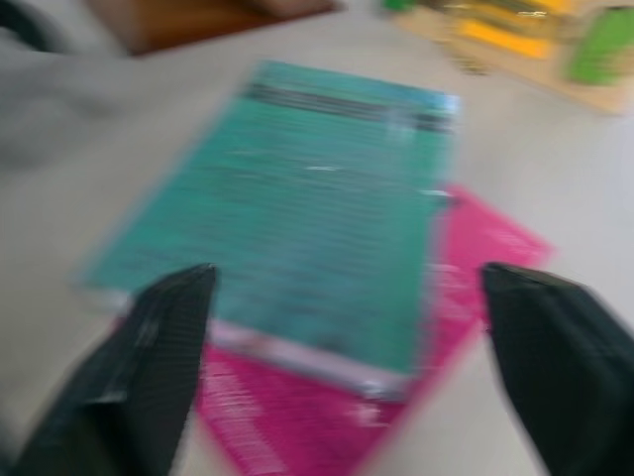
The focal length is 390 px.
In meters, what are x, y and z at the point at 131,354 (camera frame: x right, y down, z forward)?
(-0.029, 0.018, 0.061)

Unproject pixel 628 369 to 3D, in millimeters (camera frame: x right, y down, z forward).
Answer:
(47, 20, 58)

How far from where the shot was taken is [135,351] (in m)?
0.062

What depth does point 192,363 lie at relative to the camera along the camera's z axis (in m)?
0.080

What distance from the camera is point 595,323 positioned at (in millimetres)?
65

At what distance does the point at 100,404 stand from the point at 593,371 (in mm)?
75

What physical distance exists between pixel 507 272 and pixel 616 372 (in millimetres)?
33

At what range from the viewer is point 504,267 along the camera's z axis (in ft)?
0.302

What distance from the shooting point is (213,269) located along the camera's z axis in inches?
4.01

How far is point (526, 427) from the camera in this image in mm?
76

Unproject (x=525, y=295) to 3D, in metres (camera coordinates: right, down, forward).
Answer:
(0.042, 0.011, 0.077)

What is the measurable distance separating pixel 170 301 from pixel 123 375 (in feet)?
0.057

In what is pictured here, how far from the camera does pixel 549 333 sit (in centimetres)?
6.9

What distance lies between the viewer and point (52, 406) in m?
0.058

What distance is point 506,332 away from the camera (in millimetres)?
84

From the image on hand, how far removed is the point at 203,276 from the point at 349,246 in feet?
0.380
